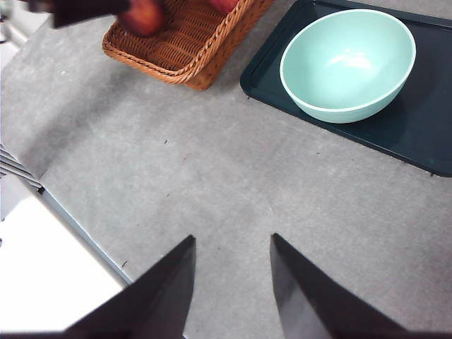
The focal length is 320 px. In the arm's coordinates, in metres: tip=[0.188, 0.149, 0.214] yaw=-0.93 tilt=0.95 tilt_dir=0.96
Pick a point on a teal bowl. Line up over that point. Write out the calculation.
Teal bowl: pixel (347, 63)
Going straight down, the gripper lands at: (318, 303)
Gap right in the picture ≈ 0.065 m
Gap up in the picture ≈ 0.241 m
Picture right, in the arm's axes = (cos(yaw), sin(yaw)) = (cos(-0.93), sin(-0.93)) = (0.598, -0.802)
Picture up, in the arm's axes = (-sin(yaw), cos(yaw)) = (0.802, 0.598)
Move = gap right × picture right + gap up × picture up = 0.065 × (0.598, -0.802) + 0.241 × (0.802, 0.598) = (0.232, 0.092) m
New position = tip + move = (0.188, 0.149) + (0.232, 0.092) = (0.420, 0.241) m
Distance to move = √(0.232² + 0.092²) = 0.250 m
Lined up before moving (within 0.02 m)? 0.250 ≥ 0.02, so no
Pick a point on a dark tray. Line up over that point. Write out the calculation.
Dark tray: pixel (424, 135)
Going straight down, the gripper lands at: (318, 303)
Gap right in the picture ≈ 0.115 m
Gap up in the picture ≈ 0.141 m
Picture right, in the arm's axes = (cos(yaw), sin(yaw)) = (cos(-0.93), sin(-0.93)) = (0.598, -0.802)
Picture up, in the arm's axes = (-sin(yaw), cos(yaw)) = (0.802, 0.598)
Move = gap right × picture right + gap up × picture up = 0.115 × (0.598, -0.802) + 0.141 × (0.802, 0.598) = (0.182, -0.008) m
New position = tip + move = (0.188, 0.149) + (0.182, -0.008) = (0.370, 0.141) m
Distance to move = √(0.182² + (-0.008)²) = 0.182 m
Lined up before moving (within 0.02 m)? 0.182 ≥ 0.02, so no
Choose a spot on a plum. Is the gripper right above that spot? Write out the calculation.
Plum: pixel (143, 15)
Going straight down, the gripper lands at: (318, 303)
Gap right in the picture ≈ -0.161 m
Gap up in the picture ≈ 0.330 m
Picture right, in the arm's axes = (cos(yaw), sin(yaw)) = (cos(-0.93), sin(-0.93)) = (0.598, -0.802)
Picture up, in the arm's axes = (-sin(yaw), cos(yaw)) = (0.802, 0.598)
Move = gap right × picture right + gap up × picture up = -0.161 × (0.598, -0.802) + 0.330 × (0.802, 0.598) = (0.168, 0.326) m
New position = tip + move = (0.188, 0.149) + (0.168, 0.326) = (0.356, 0.475) m
Distance to move = √(0.168² + 0.326²) = 0.367 m
Lined up (within 0.02 m)? 0.367 ≥ 0.02, so no
